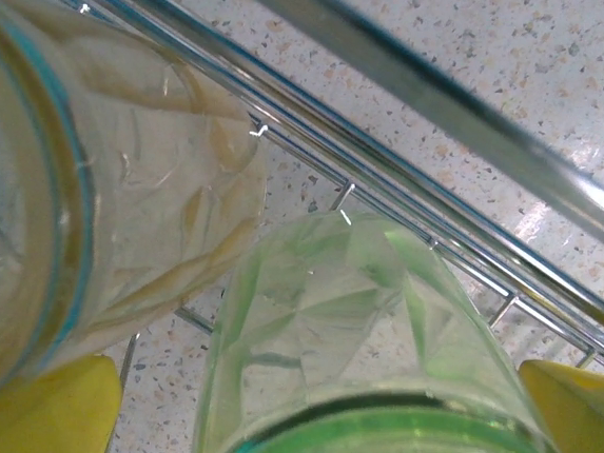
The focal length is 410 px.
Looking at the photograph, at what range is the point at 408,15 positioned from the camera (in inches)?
5.13

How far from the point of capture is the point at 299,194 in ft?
0.480

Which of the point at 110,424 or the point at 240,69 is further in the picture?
the point at 240,69

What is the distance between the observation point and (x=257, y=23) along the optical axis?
0.441 feet

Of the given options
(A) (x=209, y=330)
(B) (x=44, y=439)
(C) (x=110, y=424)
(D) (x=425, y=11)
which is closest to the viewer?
(B) (x=44, y=439)

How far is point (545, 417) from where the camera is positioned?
0.080 metres

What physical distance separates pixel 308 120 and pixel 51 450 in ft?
0.367

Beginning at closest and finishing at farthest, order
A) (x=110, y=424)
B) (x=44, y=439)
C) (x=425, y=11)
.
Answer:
(x=44, y=439) → (x=110, y=424) → (x=425, y=11)

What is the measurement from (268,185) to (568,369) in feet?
0.336

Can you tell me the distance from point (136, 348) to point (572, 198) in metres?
0.173

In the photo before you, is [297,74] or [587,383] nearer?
[587,383]

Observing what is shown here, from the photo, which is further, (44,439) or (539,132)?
(539,132)

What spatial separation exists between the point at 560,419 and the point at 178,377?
13.8 centimetres

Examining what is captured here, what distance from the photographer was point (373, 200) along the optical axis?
145 millimetres

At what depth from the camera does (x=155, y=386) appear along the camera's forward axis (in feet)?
0.556

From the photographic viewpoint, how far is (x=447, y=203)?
0.468ft

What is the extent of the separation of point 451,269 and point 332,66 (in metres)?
0.082

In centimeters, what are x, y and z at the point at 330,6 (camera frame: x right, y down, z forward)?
(0.9, -7.1, 13.2)

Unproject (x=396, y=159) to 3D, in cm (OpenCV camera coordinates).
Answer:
(3.3, -2.3, 14.0)

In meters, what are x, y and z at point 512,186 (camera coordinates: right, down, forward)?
(0.073, -0.014, 0.140)

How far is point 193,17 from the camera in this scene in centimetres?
13.5

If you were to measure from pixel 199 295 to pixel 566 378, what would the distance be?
0.121 metres

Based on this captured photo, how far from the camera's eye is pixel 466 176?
5.52 inches
